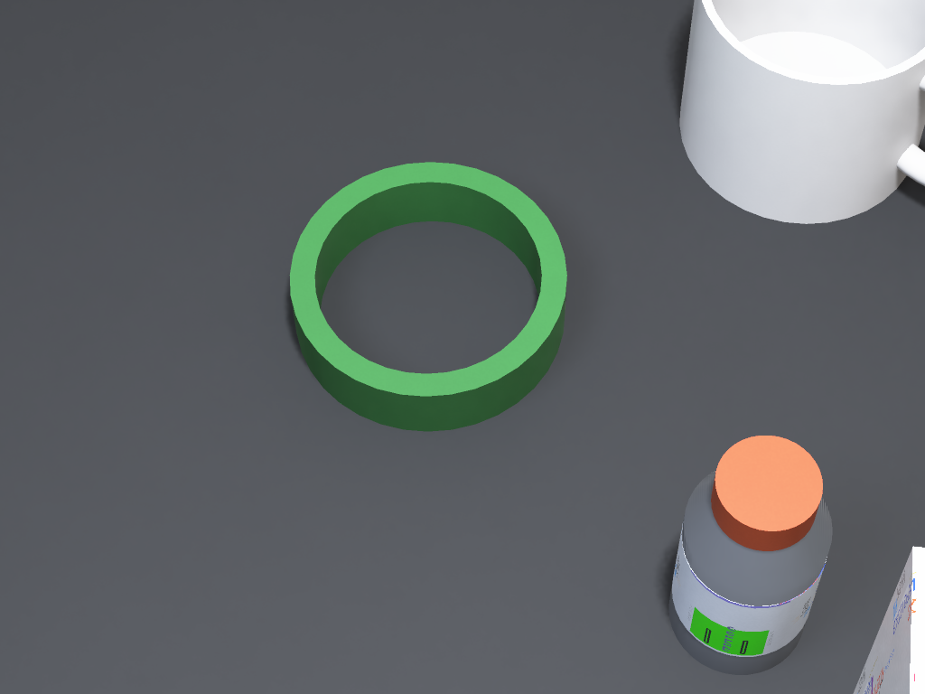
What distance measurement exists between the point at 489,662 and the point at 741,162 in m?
0.20

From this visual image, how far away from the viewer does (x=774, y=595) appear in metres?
0.59

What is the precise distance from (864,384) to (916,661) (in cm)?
30.8

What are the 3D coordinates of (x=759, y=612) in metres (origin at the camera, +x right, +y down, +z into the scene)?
(0.086, 0.077, 0.603)

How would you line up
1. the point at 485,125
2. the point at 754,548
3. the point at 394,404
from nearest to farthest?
the point at 754,548
the point at 394,404
the point at 485,125

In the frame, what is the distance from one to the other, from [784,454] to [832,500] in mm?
99

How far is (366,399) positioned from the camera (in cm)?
68.2

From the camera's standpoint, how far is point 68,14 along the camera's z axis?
784mm

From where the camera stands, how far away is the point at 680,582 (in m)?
0.62

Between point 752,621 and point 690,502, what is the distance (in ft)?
0.13

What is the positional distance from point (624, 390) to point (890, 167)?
0.12 meters

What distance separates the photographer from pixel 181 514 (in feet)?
2.22

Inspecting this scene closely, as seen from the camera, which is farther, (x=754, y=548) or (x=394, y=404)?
(x=394, y=404)

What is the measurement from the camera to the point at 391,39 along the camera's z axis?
0.78m

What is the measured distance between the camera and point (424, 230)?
28.81 inches

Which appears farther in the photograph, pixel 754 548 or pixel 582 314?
pixel 582 314

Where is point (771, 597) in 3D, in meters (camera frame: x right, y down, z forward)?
(0.089, 0.072, 0.595)

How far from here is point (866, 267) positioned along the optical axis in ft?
2.37

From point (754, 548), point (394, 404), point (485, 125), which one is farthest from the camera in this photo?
point (485, 125)

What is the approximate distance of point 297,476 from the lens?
0.68 m

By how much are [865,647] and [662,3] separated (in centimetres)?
26.5

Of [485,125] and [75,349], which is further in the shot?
[485,125]

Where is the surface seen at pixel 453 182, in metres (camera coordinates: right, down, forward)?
(-0.003, -0.056, 0.713)
